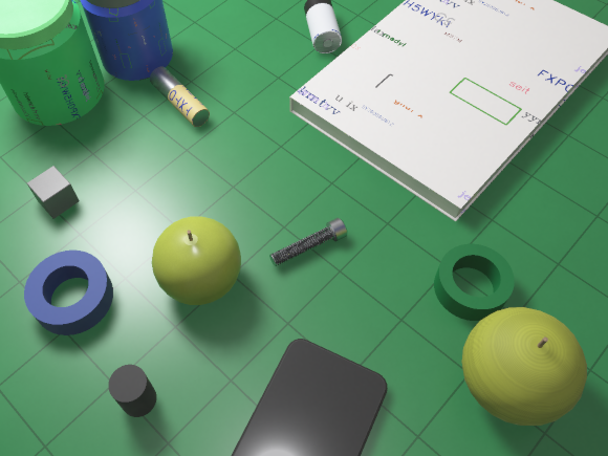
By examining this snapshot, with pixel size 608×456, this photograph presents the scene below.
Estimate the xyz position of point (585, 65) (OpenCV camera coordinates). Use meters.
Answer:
(0.234, -0.136, 0.542)

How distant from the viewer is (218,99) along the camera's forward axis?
544mm

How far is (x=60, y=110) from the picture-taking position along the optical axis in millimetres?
508

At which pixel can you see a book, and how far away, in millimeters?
(454, 83), 531 millimeters

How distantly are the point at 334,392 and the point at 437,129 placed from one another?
0.225 metres

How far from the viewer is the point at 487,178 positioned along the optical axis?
18.90 inches

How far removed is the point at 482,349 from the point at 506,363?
16 millimetres

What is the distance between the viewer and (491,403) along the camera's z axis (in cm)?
37.3

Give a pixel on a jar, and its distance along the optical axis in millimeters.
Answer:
(38, 47), 457 millimeters

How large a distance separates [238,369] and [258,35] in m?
0.321

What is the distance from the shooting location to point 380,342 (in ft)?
1.413

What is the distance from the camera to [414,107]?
1.694ft

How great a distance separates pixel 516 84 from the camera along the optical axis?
530 mm

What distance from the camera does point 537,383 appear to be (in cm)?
35.8

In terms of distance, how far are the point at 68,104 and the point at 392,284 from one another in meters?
0.297

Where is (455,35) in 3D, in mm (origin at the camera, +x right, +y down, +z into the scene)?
(132, -169, 561)
